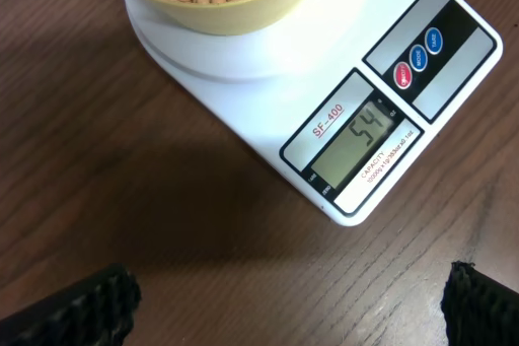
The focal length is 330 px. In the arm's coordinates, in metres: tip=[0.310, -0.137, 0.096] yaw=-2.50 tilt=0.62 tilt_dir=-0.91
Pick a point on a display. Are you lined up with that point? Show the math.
Display: pixel (370, 124)
Going straight down, the gripper lands at: (294, 255)
Error right in the image ≈ 0.043 m
Error up in the image ≈ 0.074 m
Image right, in the arm's axes = (cos(yaw), sin(yaw)) = (cos(-2.50), sin(-2.50)) = (-0.801, -0.598)
Image up, in the arm's axes = (-sin(yaw), cos(yaw)) = (0.598, -0.801)
Move = error right · image right + error up · image up = 0.043 · (-0.801, -0.598) + 0.074 · (0.598, -0.801) = (0.010, -0.085) m
Target = tip + move = (0.310, -0.137) + (0.010, -0.085) = (0.320, -0.222) m
Length of the move = √(0.010² + (-0.085)²) = 0.086 m
Lined up (within 0.02 m)? 0.086 ≥ 0.02, so no
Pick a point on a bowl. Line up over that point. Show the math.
Bowl: pixel (237, 17)
Going straight down, the gripper lands at: (294, 255)
Error right in the image ≈ -0.026 m
Error up in the image ≈ 0.109 m
Image right, in the arm's axes = (cos(yaw), sin(yaw)) = (cos(-2.50), sin(-2.50)) = (-0.801, -0.598)
Image up, in the arm's axes = (-sin(yaw), cos(yaw)) = (0.598, -0.801)
Move = error right · image right + error up · image up = -0.026 · (-0.801, -0.598) + 0.109 · (0.598, -0.801) = (0.086, -0.072) m
Target = tip + move = (0.310, -0.137) + (0.086, -0.072) = (0.396, -0.209) m
Length of the move = √(0.086² + (-0.072)²) = 0.112 m
Lined up to begin with (within 0.02 m)? 0.112 ≥ 0.02, so no
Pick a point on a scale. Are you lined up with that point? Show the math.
Scale: pixel (337, 87)
Going straight down, the gripper lands at: (294, 255)
Error right in the image ≈ 0.023 m
Error up in the image ≈ 0.095 m
Image right, in the arm's axes = (cos(yaw), sin(yaw)) = (cos(-2.50), sin(-2.50)) = (-0.801, -0.598)
Image up, in the arm's axes = (-sin(yaw), cos(yaw)) = (0.598, -0.801)
Move = error right · image right + error up · image up = 0.023 · (-0.801, -0.598) + 0.095 · (0.598, -0.801) = (0.038, -0.090) m
Target = tip + move = (0.310, -0.137) + (0.038, -0.090) = (0.348, -0.227) m
Length of the move = √(0.038² + (-0.090)²) = 0.098 m
Lined up (within 0.02 m)? 0.098 ≥ 0.02, so no
